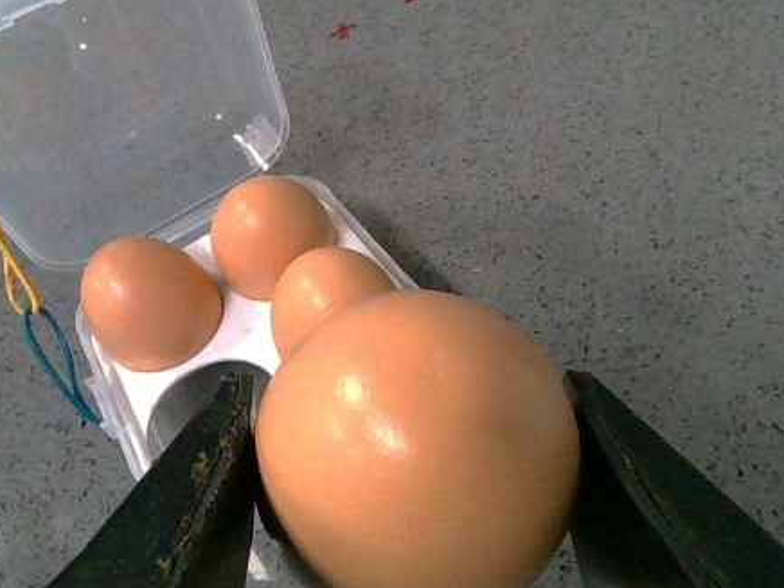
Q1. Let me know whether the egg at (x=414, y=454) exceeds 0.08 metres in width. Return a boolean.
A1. False

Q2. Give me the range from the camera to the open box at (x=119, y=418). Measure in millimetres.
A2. Estimated at 215 millimetres.

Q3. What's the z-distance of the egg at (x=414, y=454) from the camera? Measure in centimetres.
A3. Roughly 7.8 centimetres.

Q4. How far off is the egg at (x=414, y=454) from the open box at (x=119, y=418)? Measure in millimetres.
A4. About 159 millimetres, straight-line.

